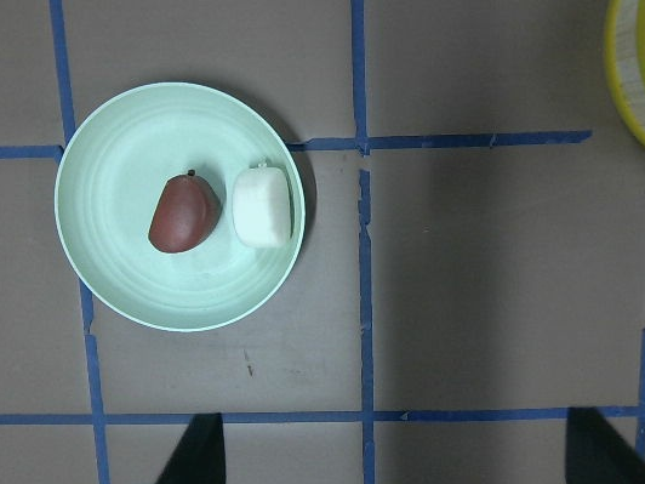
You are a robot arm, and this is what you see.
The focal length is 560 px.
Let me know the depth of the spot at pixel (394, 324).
487 mm
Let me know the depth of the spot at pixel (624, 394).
484 mm
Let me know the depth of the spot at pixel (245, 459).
519 mm
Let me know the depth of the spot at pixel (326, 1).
441 mm
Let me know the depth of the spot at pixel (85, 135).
450 mm
